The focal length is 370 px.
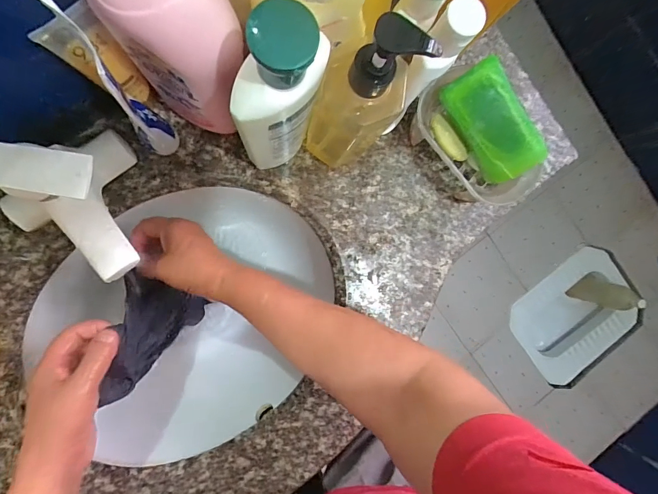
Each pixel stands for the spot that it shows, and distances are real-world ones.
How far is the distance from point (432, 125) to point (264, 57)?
24.1 cm

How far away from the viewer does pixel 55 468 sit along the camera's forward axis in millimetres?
289

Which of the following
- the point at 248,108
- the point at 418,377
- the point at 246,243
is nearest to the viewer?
the point at 248,108

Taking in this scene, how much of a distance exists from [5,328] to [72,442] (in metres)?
0.158

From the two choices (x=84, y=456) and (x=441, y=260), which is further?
(x=441, y=260)

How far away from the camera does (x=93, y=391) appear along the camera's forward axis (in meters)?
0.317

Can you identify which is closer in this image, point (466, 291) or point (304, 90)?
point (304, 90)

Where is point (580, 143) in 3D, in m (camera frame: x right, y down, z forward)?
(0.780, -0.322, 1.153)

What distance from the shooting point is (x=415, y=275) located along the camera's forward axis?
442 mm

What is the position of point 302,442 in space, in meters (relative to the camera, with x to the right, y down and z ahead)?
(-0.030, 0.220, 0.420)

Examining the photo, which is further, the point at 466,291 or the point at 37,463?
the point at 466,291

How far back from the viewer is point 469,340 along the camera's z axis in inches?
48.90

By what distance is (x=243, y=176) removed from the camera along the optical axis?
41.3 cm

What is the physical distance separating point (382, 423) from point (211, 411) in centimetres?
29.3

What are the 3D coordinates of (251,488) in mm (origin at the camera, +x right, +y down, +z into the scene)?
(-85, 267, 411)

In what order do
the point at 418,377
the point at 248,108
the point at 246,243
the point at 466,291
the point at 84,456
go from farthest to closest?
1. the point at 466,291
2. the point at 246,243
3. the point at 84,456
4. the point at 418,377
5. the point at 248,108

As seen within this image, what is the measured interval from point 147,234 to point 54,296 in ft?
0.565

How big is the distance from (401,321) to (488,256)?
33.77 inches

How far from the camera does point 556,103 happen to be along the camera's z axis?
1.251 meters

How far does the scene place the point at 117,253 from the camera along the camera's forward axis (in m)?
0.346

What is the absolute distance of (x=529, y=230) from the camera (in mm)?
1175

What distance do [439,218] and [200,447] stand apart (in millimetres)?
410

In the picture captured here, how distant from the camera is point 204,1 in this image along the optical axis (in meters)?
0.219
